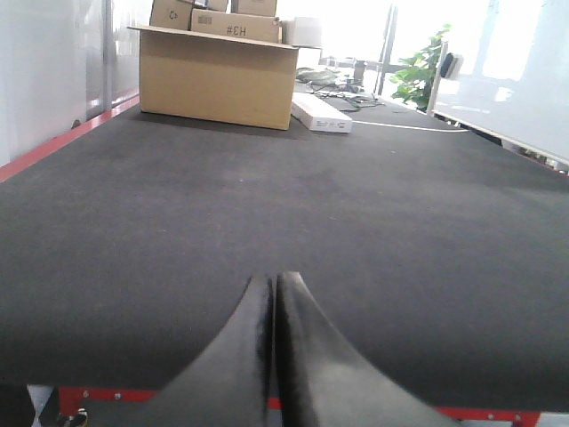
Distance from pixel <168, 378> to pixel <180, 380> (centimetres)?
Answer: The distance is about 36.0 centimetres.
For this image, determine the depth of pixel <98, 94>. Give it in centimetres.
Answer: It's 127.6 centimetres away.
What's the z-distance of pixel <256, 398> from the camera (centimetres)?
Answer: It's 6.3 centimetres away.
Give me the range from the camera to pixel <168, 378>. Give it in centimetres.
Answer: Roughly 39.3 centimetres from the viewpoint.
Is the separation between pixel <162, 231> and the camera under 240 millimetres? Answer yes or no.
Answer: no
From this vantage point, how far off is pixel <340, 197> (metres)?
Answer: Depth: 0.800 metres.
